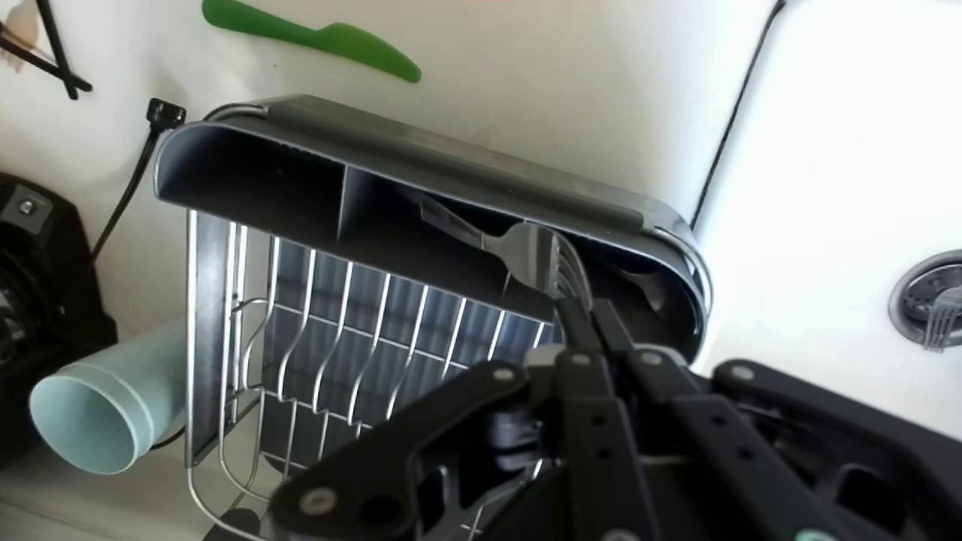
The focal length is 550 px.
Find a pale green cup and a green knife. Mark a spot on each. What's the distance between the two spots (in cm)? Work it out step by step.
Pale green cup: at (98, 412), depth ≈ 44.2 cm
Green knife: at (316, 38), depth ≈ 41.2 cm
Gap in the image plane ≈ 34.1 cm
Depth gap = 44.2 - 41.2 = 3.0 cm
Straight-line distance = √(gap in the image plane² + depth gap²) = √(34.1² + 3.0²) = 34.2 cm
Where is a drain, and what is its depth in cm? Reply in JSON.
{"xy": [918, 297], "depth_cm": 57.6}
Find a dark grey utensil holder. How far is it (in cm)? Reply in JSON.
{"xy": [350, 200], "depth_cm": 29.9}
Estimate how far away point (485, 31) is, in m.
0.386
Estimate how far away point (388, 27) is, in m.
0.399
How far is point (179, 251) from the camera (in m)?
0.511
